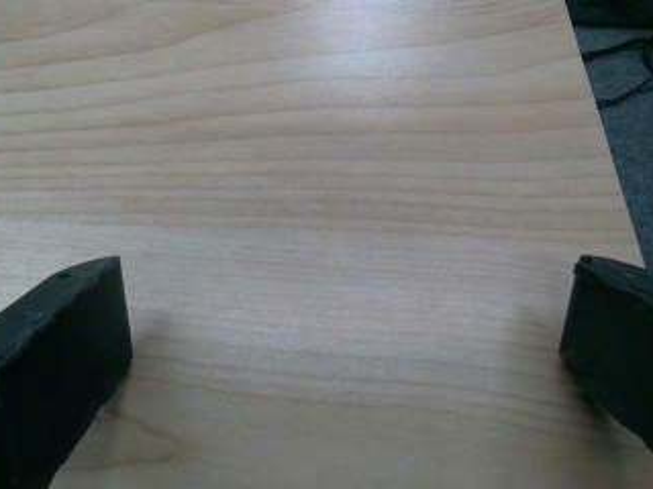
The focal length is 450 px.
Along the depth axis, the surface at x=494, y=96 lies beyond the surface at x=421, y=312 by 29 millimeters.
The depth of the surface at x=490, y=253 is 107 millimeters.
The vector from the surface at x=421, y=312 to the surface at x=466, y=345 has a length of 12 millimeters.
